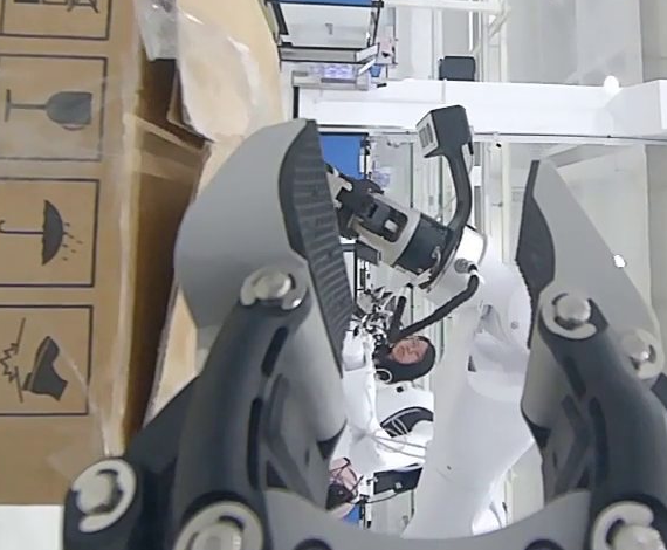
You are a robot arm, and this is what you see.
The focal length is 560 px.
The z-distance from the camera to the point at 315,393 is 10.1 cm.
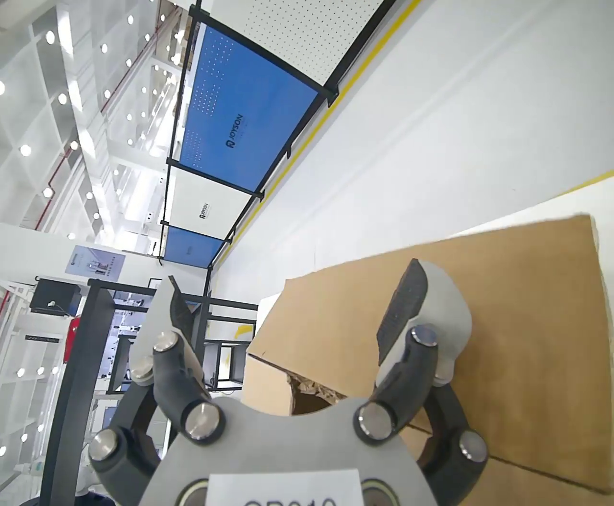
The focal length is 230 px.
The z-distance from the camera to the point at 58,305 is 301.3 cm.
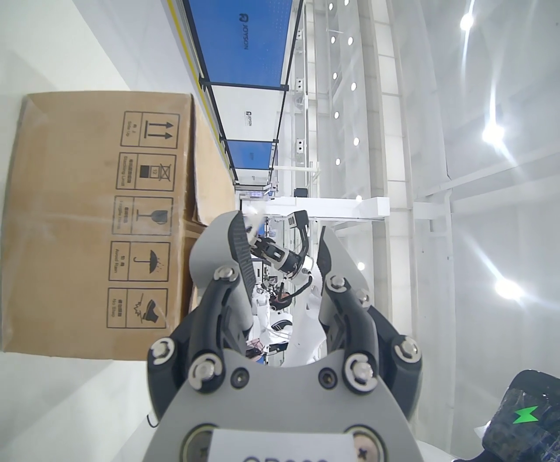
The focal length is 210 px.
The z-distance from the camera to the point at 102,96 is 17.6 cm.
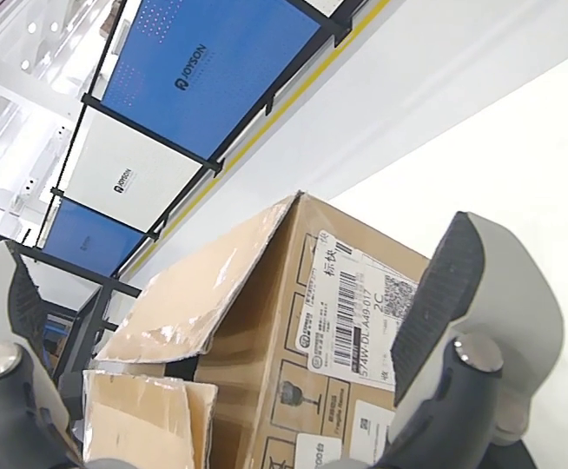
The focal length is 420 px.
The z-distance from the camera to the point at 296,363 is 23.0 cm.
